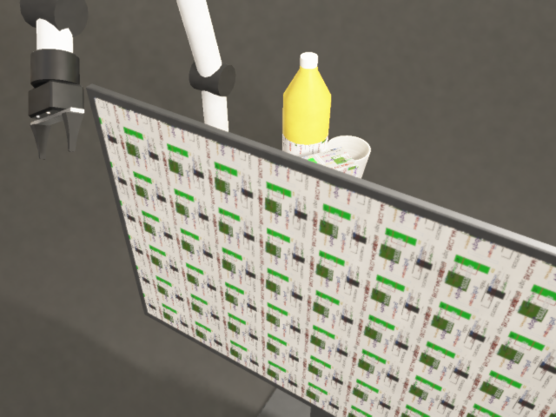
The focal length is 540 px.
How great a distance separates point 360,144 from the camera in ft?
3.733

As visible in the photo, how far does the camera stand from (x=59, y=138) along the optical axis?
1290 millimetres

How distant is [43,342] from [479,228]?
74.5cm

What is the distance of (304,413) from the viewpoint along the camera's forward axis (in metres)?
0.766

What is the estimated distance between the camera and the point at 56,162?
122.0 centimetres

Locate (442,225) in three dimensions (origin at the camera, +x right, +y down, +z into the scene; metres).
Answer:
(0.114, 0.012, 0.375)

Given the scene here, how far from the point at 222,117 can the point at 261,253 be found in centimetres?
69.6

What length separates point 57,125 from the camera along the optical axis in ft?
4.370

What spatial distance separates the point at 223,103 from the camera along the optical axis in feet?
3.722

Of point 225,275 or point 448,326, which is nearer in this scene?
point 448,326

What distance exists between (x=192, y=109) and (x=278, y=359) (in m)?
0.923

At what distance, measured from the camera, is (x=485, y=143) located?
1282mm

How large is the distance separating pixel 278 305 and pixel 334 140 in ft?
2.141

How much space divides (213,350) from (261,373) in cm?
7.4

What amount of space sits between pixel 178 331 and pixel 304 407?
0.220 m

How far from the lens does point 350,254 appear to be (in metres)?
0.442

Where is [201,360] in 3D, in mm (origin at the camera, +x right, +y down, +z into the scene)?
(-120, 238, 839)

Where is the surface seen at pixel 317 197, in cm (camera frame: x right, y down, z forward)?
(3.1, -0.9, 42.3)

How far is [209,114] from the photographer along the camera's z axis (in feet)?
3.742
